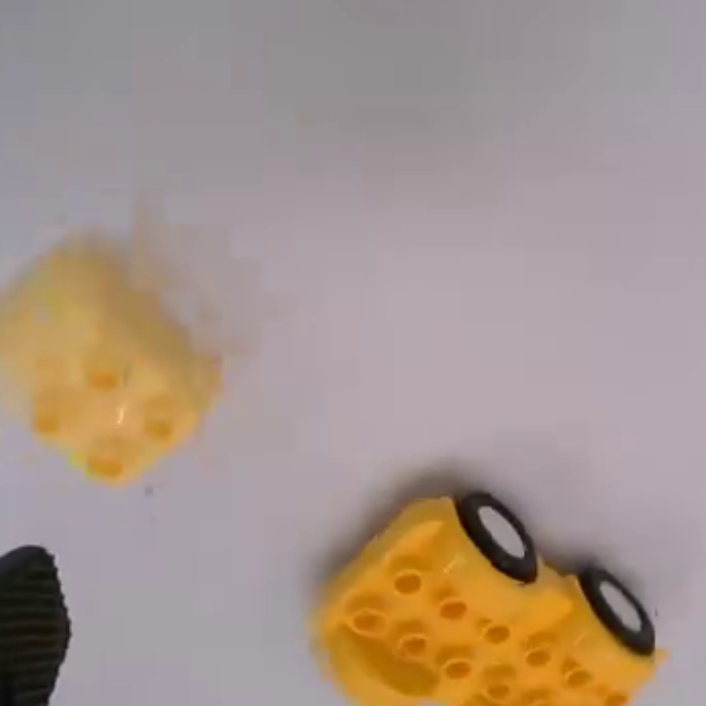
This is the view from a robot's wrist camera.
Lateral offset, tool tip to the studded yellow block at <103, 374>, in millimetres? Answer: Measured left/right from the fingertips, the studded yellow block at <103, 374> sits 72 millimeters to the left.
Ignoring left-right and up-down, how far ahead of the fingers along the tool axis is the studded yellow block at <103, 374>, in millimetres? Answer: The remaining forward travel before the fingers are even with the studded yellow block at <103, 374> is 72 millimeters.
